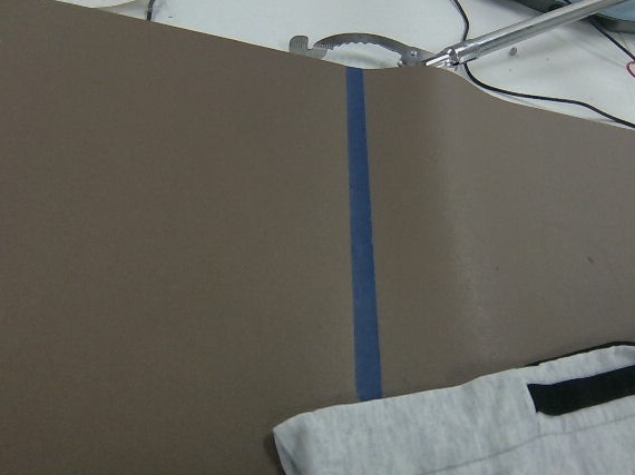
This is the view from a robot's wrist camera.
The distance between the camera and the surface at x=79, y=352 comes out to 17.5 centimetres.
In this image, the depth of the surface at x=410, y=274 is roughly 22.7 centimetres.
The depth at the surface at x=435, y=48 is 55.3 centimetres.
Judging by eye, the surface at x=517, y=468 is 18.3 centimetres from the camera.
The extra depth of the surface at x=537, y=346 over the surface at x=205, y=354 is 3.7 centimetres.
